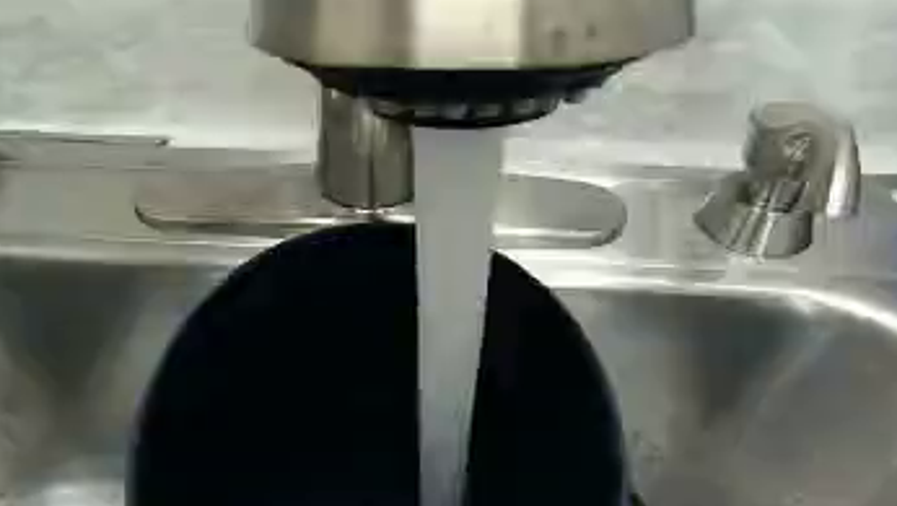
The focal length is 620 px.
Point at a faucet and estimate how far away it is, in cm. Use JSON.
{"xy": [729, 216], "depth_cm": 30.0}
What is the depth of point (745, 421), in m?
0.313
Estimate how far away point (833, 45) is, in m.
0.321
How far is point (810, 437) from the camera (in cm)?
30.0
